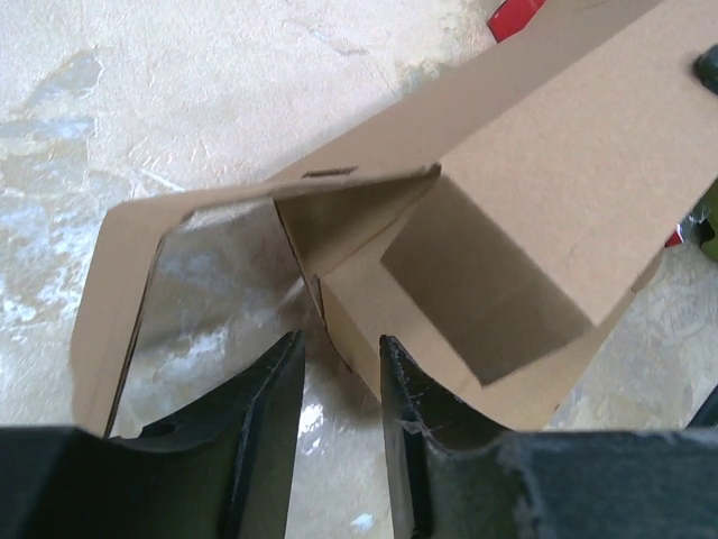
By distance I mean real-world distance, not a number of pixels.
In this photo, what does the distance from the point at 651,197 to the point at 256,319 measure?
0.482ft

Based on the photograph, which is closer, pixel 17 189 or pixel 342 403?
pixel 17 189

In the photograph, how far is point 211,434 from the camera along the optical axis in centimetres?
7.0

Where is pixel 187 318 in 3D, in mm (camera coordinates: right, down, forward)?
(-71, 18, 175)

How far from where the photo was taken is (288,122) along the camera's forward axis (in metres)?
0.210

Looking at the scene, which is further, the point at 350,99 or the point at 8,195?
the point at 350,99

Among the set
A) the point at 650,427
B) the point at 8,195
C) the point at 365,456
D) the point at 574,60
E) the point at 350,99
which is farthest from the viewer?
the point at 650,427

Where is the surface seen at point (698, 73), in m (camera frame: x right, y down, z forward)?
(0.100, -0.060, 0.131)

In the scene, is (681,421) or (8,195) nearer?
(8,195)

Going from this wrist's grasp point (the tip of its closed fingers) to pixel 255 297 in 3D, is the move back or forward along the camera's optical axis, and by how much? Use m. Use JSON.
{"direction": "forward", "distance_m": 0.040}

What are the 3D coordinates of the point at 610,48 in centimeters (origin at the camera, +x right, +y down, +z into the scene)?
(7.2, -6.6, 12.8)

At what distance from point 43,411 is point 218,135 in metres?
0.126

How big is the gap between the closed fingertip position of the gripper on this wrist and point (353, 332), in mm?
36

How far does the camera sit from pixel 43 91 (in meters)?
0.167

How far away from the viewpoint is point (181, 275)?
17.7cm

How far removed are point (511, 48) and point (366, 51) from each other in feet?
0.281

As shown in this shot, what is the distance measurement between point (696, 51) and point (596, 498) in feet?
0.532

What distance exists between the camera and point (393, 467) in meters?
0.089

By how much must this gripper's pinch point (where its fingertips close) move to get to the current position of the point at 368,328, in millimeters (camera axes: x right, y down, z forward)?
(9, -2, 33)

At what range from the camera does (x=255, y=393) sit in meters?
0.093

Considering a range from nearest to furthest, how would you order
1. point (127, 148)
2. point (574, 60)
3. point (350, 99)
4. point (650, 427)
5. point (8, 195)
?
point (574, 60), point (8, 195), point (127, 148), point (350, 99), point (650, 427)

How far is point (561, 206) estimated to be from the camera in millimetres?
98

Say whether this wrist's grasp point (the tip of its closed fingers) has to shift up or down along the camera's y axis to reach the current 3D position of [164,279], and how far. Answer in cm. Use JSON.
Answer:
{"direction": "up", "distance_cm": 2.2}

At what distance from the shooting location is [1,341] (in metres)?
0.148

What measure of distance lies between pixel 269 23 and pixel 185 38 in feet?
0.142

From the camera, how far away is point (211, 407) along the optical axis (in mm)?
86

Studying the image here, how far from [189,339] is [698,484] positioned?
171 mm
